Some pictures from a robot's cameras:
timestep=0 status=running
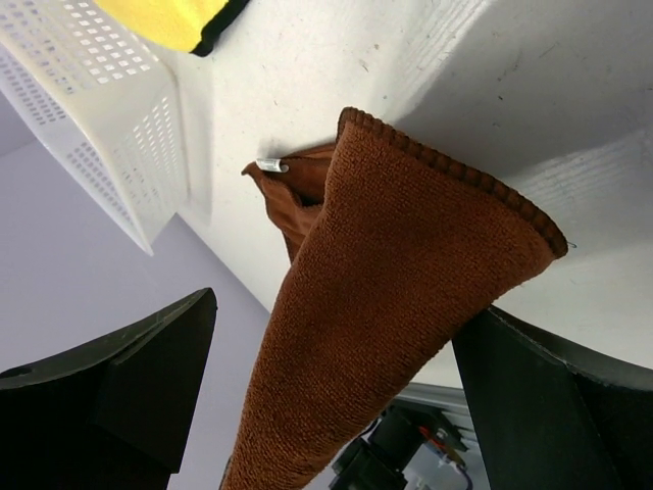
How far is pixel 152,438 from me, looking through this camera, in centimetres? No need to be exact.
I'd say 10 cm.
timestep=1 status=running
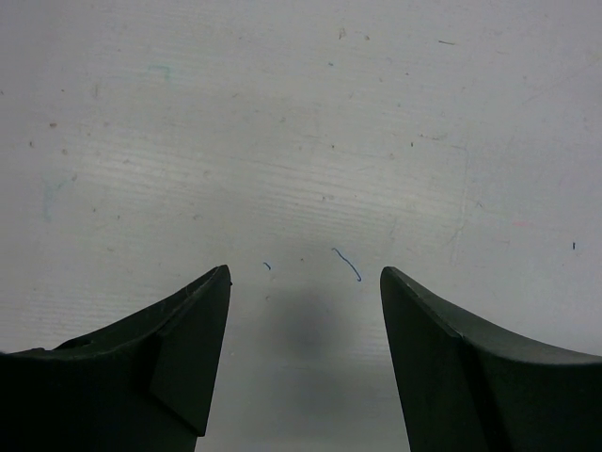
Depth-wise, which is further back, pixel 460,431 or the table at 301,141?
The table at 301,141 is further.
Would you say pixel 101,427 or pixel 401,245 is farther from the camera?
pixel 401,245
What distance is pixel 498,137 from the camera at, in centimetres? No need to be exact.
Around 22 cm.
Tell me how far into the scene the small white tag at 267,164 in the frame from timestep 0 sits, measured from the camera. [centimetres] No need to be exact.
I'd estimate 33 cm.
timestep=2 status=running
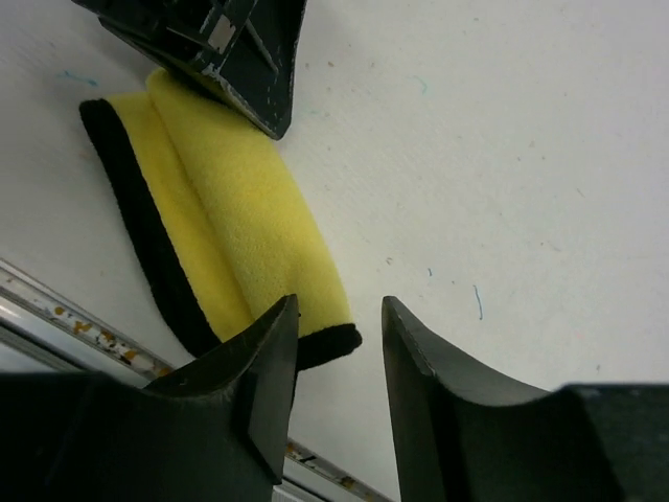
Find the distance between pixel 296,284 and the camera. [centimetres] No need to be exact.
18 cm, roughly.
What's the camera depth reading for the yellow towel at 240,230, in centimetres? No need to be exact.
Around 18 cm.
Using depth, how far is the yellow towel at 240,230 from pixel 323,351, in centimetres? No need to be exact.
Just about 6 cm.
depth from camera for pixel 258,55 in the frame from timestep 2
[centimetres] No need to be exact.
Looks like 17 cm.
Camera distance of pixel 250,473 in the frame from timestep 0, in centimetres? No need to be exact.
It's 13 cm away.
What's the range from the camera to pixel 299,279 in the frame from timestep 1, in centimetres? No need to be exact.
Roughly 21 cm.
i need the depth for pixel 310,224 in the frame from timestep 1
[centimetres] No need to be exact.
Estimated at 21 cm.
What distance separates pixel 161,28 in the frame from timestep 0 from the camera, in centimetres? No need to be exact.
It's 30 cm away.
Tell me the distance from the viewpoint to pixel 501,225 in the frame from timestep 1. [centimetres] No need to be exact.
Around 21 cm.
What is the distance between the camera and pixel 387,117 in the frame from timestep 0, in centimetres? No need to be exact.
23 cm or so.
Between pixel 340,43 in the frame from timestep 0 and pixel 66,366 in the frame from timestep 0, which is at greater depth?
Pixel 340,43 in the frame from timestep 0 lies farther out.
